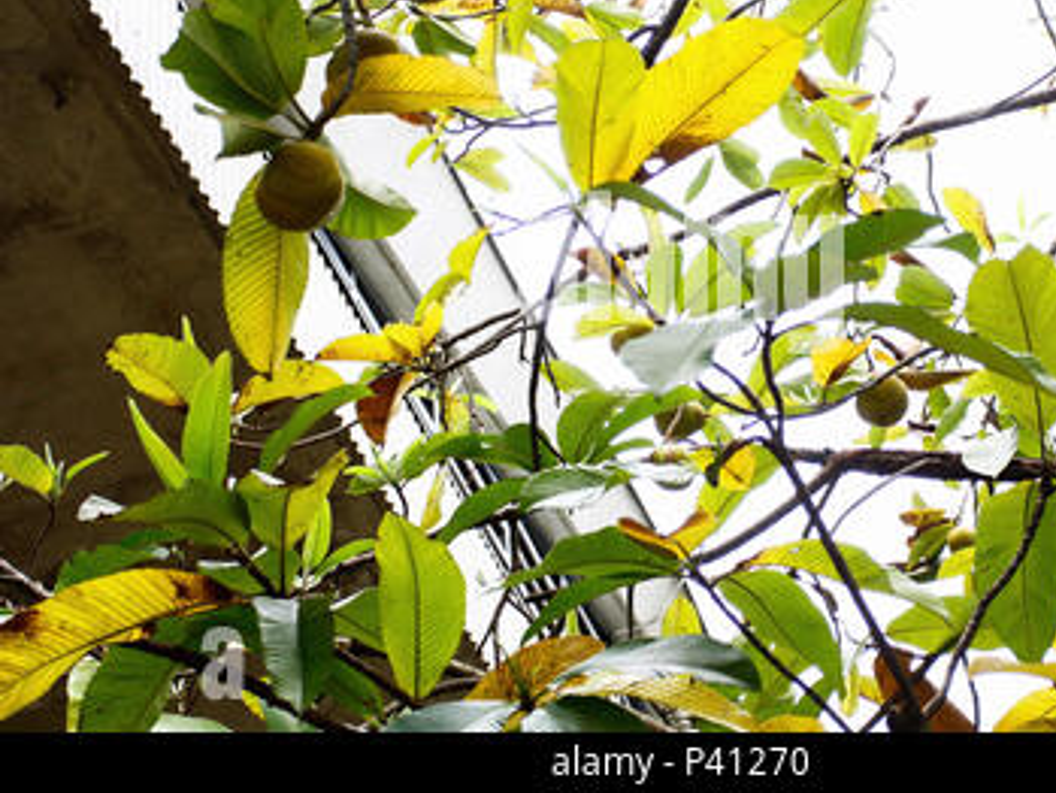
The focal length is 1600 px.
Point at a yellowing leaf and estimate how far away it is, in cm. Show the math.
Position in the image: (667, 694)
Edges: (564, 685), (757, 721)
Span in pixels = sqrt((757 - 564)^2 + (721 - 685)^2) = 196 px
Physical span ≈ 15.9 cm
Distance = focal length * physical span / span in pixels = 1600 * 15.9 / 196 = 129.8 cm
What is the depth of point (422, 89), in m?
1.441
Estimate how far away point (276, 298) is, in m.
1.514
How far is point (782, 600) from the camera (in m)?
1.674
